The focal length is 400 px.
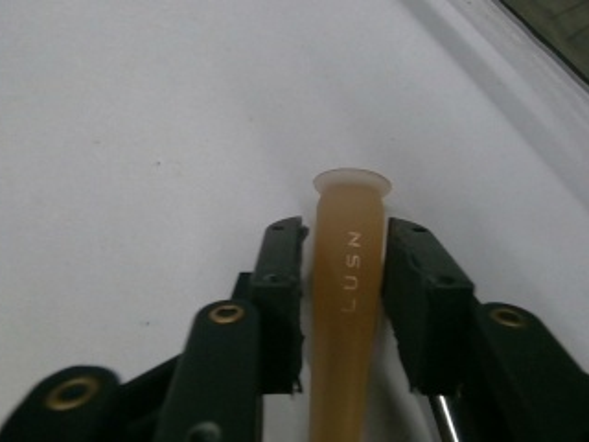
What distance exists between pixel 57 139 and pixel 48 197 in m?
0.021

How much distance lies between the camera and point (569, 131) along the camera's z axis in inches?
4.87

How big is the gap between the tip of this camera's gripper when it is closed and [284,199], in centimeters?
2.0

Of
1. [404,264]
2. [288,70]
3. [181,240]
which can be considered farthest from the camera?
[288,70]

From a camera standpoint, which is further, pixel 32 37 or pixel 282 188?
pixel 32 37

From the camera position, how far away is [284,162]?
4.86 inches

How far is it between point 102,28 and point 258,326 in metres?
0.137

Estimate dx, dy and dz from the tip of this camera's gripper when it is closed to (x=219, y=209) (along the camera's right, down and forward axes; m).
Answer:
(-0.033, -0.010, 0.007)

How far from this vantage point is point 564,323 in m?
0.103

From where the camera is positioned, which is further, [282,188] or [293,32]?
[293,32]

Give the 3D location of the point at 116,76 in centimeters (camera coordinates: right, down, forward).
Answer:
(-6.1, -5.0, 13.9)

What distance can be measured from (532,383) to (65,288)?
0.369 feet

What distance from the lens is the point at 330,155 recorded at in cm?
12.4

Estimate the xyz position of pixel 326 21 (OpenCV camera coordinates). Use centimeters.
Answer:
(1.2, -7.2, 14.4)

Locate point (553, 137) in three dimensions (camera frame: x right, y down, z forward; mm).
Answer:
(81, -26, 123)

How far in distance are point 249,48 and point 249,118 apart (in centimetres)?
3.0

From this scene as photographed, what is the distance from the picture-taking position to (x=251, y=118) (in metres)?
0.130

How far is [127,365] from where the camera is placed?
10.4 cm

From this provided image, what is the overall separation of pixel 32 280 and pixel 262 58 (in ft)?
0.327

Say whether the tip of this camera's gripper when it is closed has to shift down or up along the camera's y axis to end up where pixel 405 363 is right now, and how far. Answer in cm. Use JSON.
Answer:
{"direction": "down", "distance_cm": 2.0}

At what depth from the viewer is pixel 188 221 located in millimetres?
118

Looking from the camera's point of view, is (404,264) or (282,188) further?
(282,188)

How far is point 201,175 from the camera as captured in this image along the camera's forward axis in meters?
0.123

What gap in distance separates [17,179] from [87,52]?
52 millimetres

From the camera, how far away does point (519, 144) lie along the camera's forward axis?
4.82 inches

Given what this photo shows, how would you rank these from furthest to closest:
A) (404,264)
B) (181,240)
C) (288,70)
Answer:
1. (288,70)
2. (181,240)
3. (404,264)

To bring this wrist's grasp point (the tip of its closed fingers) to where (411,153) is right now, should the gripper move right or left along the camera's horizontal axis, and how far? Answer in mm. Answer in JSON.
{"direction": "right", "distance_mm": 25}
